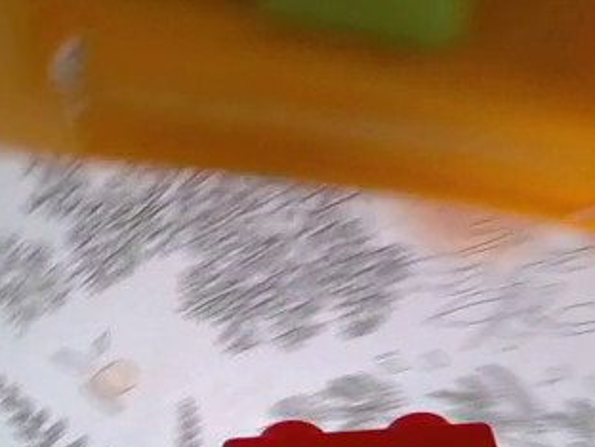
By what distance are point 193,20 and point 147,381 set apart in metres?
0.086

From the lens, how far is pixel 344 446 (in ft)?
0.280

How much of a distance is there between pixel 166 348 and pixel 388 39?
8.4 centimetres

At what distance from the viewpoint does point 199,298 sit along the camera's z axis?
15.9 centimetres

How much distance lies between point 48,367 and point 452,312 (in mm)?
90

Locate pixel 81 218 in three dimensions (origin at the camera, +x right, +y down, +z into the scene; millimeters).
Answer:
(-42, -1, 150)

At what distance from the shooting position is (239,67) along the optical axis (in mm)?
104

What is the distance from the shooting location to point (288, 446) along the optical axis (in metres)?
0.086

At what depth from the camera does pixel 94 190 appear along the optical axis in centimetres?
14.9

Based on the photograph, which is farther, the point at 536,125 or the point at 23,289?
the point at 23,289

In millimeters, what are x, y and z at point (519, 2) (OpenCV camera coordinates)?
(45, -45, 149)

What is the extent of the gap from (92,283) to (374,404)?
0.070m

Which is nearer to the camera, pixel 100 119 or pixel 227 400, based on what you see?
pixel 100 119

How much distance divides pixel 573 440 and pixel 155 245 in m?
0.119

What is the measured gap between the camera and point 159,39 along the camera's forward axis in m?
0.102

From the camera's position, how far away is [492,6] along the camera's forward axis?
149mm

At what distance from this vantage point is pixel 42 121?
103mm

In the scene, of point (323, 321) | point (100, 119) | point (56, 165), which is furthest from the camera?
point (323, 321)

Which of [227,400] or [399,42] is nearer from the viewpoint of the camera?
[399,42]

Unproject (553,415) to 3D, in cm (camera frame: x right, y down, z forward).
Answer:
(6.6, 4.9, 18.6)

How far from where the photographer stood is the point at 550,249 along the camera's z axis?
0.171 m

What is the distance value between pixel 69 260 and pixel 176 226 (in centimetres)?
2.2

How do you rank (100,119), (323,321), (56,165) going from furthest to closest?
1. (323,321)
2. (56,165)
3. (100,119)
